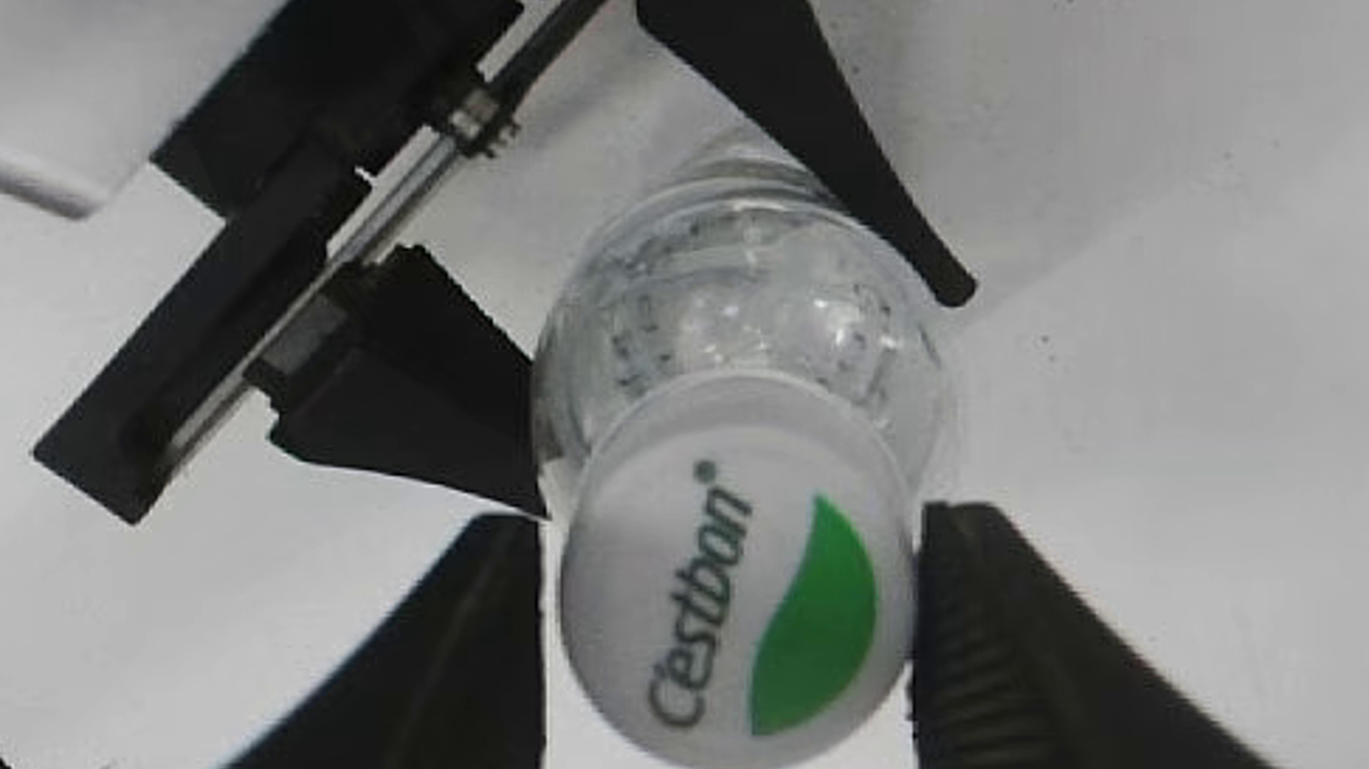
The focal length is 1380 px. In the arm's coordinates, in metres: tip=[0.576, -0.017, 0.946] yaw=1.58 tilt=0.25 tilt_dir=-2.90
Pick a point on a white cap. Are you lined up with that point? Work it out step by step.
White cap: at (733, 615)
Where the gripper would land: (731, 613)
Gap right in the picture ≈ 0.001 m
Gap up in the picture ≈ 0.004 m
Picture right, in the arm's axes = (cos(yaw), sin(yaw)) = (cos(1.58), sin(1.58)) = (-0.009, 1.000)
Picture up, in the arm's axes = (-sin(yaw), cos(yaw)) = (-1.000, -0.009)
Move = gap right × picture right + gap up × picture up = 0.001 × (-0.009, 1.000) + 0.004 × (-1.000, -0.009) = (-0.004, 0.001) m
Goal = tip + move = (0.576, -0.017) + (-0.004, 0.001) = (0.572, -0.016) m
Distance to move = √((-0.004)² + 0.001²) = 0.004 m
Lined up (within 0.02 m)? 0.004 < 0.02, so yes
